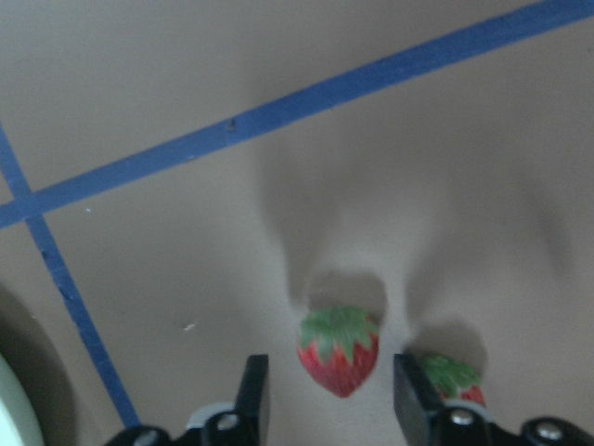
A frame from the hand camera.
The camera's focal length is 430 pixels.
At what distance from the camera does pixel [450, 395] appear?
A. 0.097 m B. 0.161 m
B
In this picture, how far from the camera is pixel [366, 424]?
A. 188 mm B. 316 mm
A
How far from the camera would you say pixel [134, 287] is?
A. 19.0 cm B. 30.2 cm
A
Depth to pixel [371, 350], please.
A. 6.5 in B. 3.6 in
A
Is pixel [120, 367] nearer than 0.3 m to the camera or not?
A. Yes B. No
A
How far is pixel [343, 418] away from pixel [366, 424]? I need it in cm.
1.0 cm
